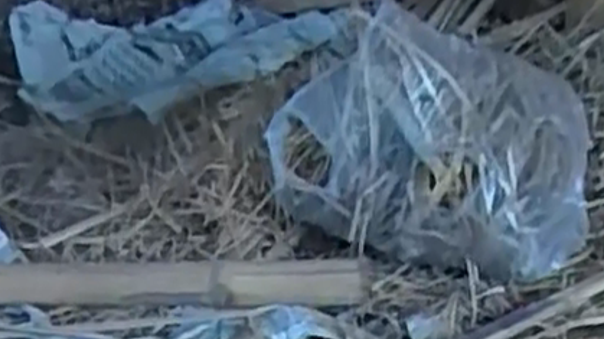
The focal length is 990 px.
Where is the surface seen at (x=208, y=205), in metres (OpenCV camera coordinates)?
(-0.095, 0.037, 1.002)

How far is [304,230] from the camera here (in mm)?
1010

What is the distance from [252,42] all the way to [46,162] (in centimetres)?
35.7

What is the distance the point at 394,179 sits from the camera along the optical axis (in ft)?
3.039

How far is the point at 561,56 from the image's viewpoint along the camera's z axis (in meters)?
1.196

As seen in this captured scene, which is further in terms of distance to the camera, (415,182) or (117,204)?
(117,204)

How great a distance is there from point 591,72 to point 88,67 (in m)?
0.686

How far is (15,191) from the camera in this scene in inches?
45.97

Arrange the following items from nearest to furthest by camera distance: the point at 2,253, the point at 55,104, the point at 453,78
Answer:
the point at 453,78, the point at 2,253, the point at 55,104

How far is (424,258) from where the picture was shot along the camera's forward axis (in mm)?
958

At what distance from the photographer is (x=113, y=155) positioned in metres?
1.224

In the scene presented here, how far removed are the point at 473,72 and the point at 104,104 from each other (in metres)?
0.619

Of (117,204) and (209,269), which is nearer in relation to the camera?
(209,269)

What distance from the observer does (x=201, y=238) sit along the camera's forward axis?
1.034 metres

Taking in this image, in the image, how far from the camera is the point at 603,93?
3.668 ft

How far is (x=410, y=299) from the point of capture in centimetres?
92.0

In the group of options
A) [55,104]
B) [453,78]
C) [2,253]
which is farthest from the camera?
[55,104]

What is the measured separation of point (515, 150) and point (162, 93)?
0.585 meters

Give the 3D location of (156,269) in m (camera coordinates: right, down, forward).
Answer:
(-0.140, 0.096, 0.951)

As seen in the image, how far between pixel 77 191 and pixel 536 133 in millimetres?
556

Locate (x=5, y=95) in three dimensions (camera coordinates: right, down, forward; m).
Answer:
(-0.425, -0.105, 1.407)

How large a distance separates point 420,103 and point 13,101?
2.335 ft

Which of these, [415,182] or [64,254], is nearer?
[415,182]
